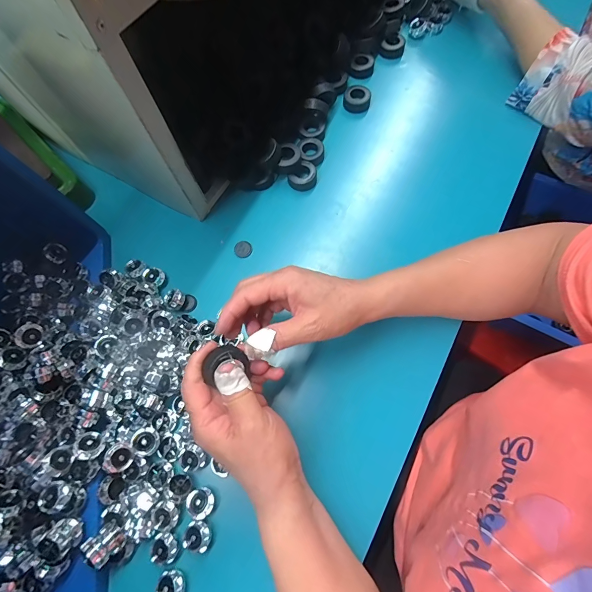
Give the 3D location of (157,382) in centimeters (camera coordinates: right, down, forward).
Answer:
(-13.7, 8.5, 33.0)

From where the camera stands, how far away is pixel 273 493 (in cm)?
24.9

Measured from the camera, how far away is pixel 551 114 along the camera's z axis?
1.413ft

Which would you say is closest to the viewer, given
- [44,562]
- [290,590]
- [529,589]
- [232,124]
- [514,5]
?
[529,589]

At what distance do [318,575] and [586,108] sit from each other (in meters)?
0.58

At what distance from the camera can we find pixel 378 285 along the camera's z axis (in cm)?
29.7

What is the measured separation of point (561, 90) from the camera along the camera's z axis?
1.349ft

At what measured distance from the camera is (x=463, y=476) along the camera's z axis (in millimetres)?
283

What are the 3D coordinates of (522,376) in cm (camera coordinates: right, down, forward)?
(19.3, 6.9, 28.5)

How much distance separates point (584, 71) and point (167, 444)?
62.8 cm

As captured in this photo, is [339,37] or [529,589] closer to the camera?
[529,589]

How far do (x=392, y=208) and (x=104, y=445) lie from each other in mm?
410

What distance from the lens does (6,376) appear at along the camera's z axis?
1.088ft

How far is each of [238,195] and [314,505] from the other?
1.152 feet

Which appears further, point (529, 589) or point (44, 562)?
point (44, 562)

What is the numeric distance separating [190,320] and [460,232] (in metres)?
0.34

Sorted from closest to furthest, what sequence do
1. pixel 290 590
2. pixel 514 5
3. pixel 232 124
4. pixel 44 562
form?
1. pixel 290 590
2. pixel 44 562
3. pixel 232 124
4. pixel 514 5

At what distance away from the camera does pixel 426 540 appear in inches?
10.60

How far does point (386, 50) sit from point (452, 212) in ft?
0.93

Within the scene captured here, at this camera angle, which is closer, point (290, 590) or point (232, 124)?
point (290, 590)

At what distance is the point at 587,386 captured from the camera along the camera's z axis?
0.22 meters

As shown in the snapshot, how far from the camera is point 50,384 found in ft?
1.07

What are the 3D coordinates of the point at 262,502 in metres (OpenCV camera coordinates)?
(-0.025, 0.156, 0.251)
